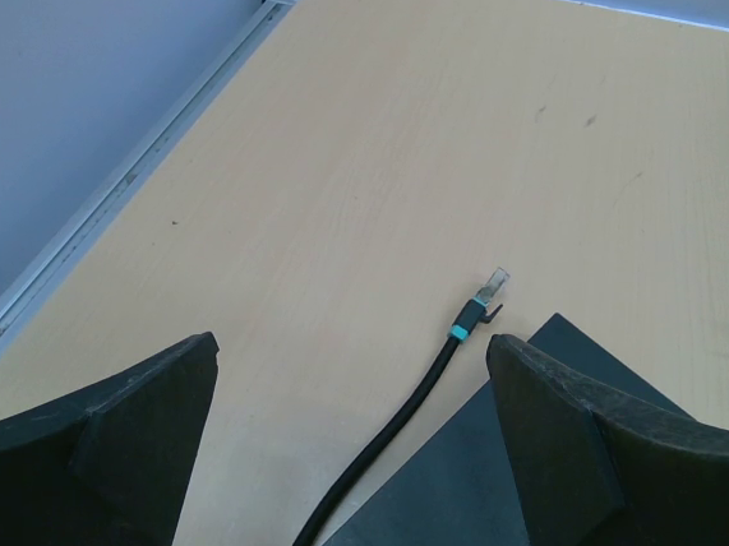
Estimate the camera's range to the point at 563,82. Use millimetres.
360 millimetres
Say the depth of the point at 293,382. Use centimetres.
23.3 centimetres
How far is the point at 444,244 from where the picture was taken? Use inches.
10.9 inches
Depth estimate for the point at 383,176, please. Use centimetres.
30.8 centimetres
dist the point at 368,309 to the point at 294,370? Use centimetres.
4.8 centimetres
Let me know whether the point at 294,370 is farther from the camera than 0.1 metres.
yes
